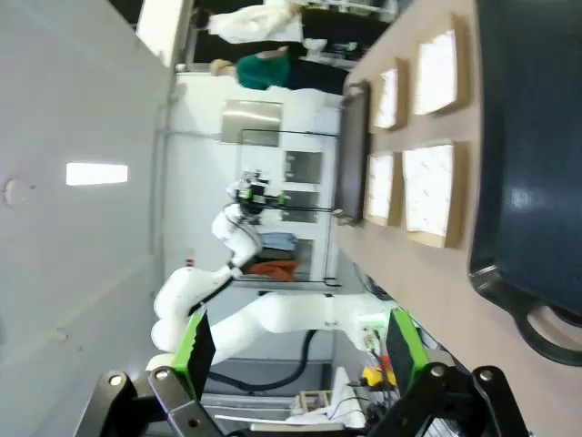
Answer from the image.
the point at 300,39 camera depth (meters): 2.220
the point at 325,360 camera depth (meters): 4.514
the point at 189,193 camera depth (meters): 4.266
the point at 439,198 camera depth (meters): 0.426
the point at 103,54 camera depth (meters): 2.280
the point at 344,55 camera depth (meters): 2.890
